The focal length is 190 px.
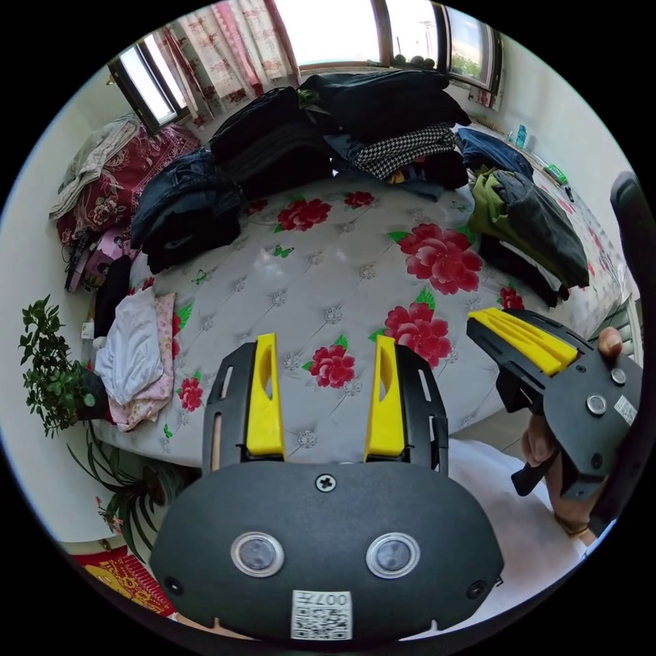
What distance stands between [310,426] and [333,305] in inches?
9.16

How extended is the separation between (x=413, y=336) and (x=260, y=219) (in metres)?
0.528

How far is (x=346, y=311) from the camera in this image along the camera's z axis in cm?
37.4

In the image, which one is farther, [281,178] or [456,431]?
[281,178]

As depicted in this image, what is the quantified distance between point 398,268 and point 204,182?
543 mm

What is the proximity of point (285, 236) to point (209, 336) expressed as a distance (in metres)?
0.314

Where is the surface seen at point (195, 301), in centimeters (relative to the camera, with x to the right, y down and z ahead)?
(-36.0, -8.5, 44.0)

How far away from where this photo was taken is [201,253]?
49.3 cm

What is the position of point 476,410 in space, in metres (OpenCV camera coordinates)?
(0.276, 0.146, 0.281)

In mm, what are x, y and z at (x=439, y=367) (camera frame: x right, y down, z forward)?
(200, 63, 315)

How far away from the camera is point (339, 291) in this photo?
38.8 cm

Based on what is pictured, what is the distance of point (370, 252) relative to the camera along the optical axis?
0.406 meters

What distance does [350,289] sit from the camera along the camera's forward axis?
0.386 m

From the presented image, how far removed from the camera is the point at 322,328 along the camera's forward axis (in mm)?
371

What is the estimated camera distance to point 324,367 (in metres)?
0.349

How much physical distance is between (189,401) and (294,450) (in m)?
0.274

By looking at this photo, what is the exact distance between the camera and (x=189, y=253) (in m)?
0.479

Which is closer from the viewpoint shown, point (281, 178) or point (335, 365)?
point (335, 365)

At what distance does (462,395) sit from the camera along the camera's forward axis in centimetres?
29.3

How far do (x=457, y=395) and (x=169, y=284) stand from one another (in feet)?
2.673
